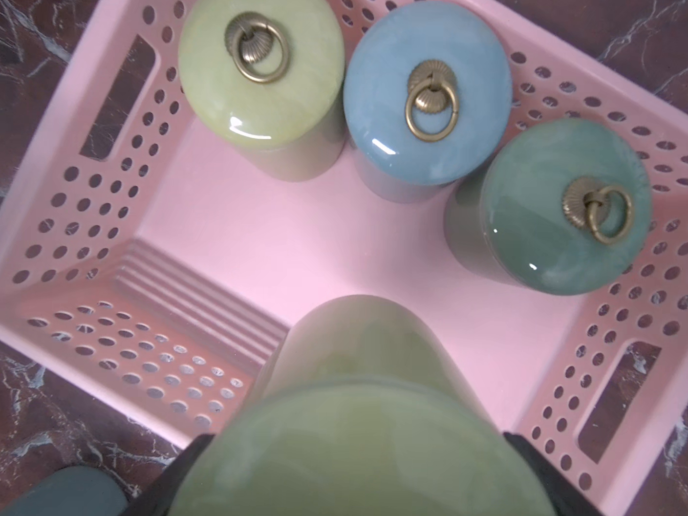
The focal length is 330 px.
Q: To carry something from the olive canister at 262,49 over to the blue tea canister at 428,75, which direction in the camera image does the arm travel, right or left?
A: Right.
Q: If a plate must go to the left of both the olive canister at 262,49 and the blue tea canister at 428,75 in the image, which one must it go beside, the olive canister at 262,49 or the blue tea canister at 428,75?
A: The olive canister.
